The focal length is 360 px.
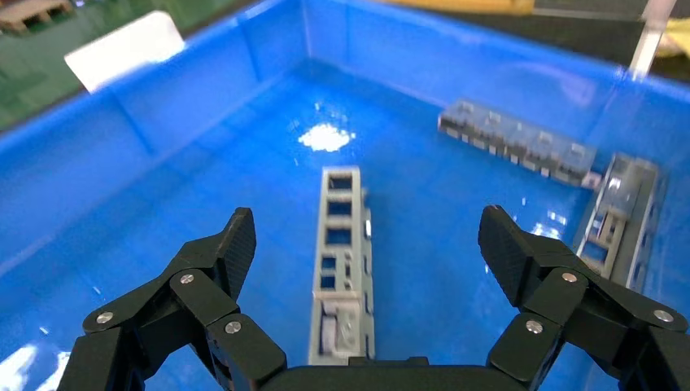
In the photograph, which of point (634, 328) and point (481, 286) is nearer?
point (634, 328)

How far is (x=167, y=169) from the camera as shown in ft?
0.90

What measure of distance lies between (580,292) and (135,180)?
0.936ft

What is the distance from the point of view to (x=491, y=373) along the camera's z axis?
72mm

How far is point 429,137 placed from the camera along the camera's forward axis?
28.6cm

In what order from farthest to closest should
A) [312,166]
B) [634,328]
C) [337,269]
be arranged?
1. [312,166]
2. [337,269]
3. [634,328]

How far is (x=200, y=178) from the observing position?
0.878ft

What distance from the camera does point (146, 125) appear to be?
25.9 cm

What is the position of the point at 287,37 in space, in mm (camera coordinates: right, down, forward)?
(-55, -152, 331)

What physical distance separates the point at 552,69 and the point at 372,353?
22.5 centimetres

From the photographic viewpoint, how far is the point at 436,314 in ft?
0.67

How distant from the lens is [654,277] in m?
0.19

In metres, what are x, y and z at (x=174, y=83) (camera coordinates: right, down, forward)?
(-0.128, -0.087, 0.262)

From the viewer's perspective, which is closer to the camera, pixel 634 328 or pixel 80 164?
pixel 634 328

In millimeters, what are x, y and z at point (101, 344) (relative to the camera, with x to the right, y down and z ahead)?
(-58, 34, 83)

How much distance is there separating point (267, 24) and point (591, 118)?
0.27 meters

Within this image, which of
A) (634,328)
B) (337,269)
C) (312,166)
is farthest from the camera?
(312,166)

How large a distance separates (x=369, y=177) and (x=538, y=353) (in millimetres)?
194

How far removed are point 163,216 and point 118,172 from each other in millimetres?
50

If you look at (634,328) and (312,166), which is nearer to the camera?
(634,328)

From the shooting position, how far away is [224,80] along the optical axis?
29.5cm

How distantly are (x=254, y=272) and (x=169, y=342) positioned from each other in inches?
4.68

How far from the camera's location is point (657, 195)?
8.64 inches
